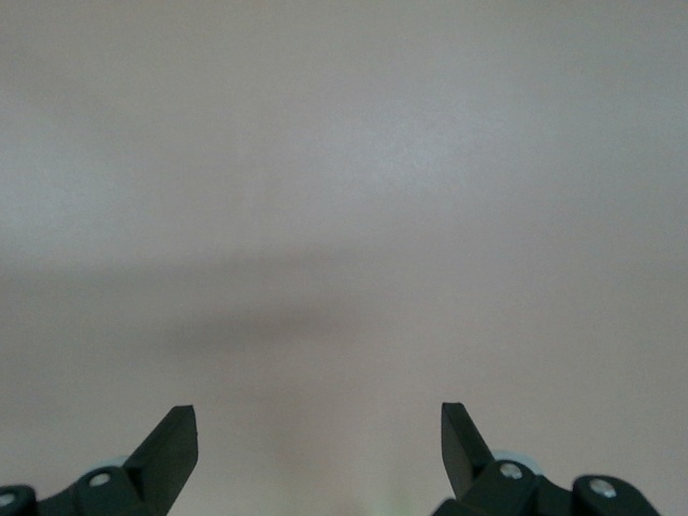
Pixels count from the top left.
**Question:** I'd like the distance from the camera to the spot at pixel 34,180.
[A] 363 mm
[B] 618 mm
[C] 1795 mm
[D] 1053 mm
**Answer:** B

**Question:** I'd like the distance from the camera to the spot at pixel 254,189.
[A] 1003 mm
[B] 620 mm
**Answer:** B

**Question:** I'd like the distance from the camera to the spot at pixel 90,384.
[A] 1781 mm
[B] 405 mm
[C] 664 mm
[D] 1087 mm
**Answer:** C

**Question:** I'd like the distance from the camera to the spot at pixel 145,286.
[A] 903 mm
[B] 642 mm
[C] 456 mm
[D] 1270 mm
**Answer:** B

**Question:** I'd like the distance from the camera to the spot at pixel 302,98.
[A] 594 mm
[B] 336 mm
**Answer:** A

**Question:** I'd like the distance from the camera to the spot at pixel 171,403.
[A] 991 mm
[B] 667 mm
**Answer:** B

